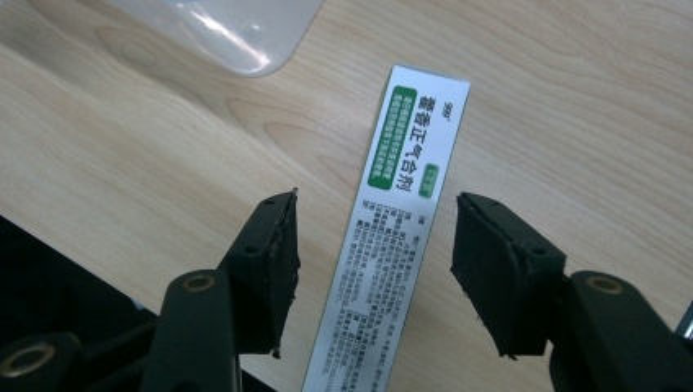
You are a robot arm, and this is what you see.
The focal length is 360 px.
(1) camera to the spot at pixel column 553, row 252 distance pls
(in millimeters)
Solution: Maybe 70 millimetres.
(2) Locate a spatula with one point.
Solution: This image doesn't seem to have a spatula in it.
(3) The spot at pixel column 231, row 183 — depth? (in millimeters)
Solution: Close to 217 millimetres.
